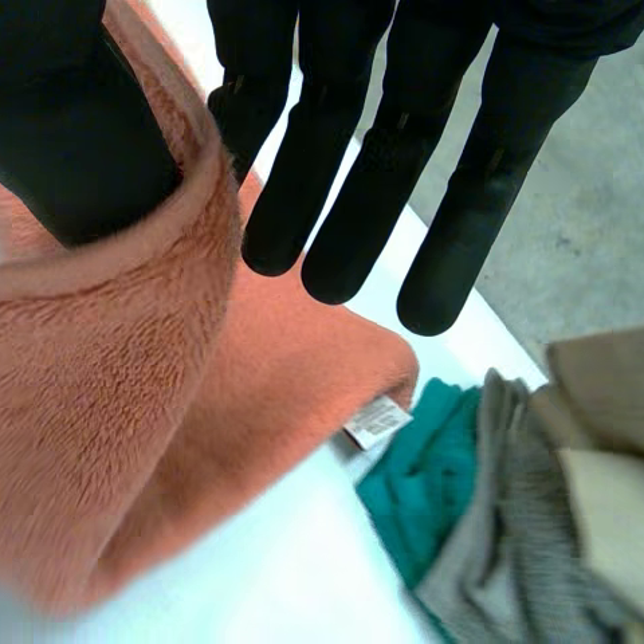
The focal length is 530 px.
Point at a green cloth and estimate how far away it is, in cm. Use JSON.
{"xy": [417, 490], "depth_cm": 28.6}
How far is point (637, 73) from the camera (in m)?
0.50
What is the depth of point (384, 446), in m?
0.34
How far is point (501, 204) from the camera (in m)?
0.12
